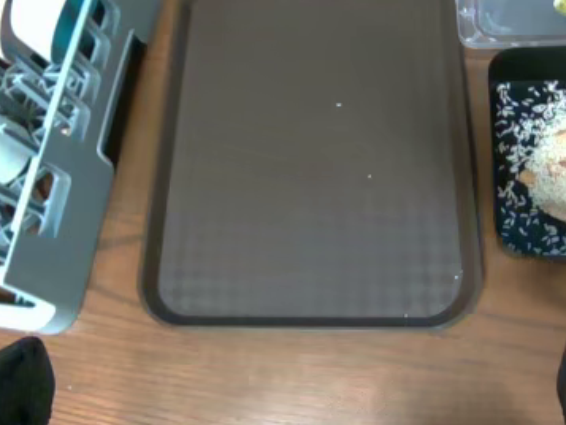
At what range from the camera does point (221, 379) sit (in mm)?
447

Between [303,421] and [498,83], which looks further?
[498,83]

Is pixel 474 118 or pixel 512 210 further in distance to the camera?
pixel 474 118

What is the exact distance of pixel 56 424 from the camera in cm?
47.0

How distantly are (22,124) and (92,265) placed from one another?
0.179 meters

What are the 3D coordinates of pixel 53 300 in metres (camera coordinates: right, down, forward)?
(-0.204, 0.078, 0.465)

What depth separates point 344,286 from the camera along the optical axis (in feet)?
1.465

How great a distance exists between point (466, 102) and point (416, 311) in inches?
7.91

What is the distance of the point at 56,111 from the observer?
17.79 inches

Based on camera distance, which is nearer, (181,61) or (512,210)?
(512,210)

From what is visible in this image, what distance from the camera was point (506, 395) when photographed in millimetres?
393

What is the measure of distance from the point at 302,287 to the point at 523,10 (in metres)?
0.332

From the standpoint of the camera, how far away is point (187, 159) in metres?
0.523

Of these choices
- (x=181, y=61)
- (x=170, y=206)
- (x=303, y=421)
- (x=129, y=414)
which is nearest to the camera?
(x=303, y=421)

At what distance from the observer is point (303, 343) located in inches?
17.34

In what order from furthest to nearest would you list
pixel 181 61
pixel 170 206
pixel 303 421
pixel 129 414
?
1. pixel 181 61
2. pixel 170 206
3. pixel 129 414
4. pixel 303 421

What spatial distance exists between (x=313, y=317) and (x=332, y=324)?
17 millimetres

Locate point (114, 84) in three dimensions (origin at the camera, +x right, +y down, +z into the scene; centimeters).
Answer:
(-17.4, -13.3, 53.3)

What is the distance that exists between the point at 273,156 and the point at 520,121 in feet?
0.754

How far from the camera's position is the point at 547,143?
441mm

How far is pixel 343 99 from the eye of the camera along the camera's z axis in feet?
1.652

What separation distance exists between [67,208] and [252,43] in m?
0.255

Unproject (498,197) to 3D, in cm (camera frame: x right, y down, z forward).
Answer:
(18.6, -1.3, 43.7)
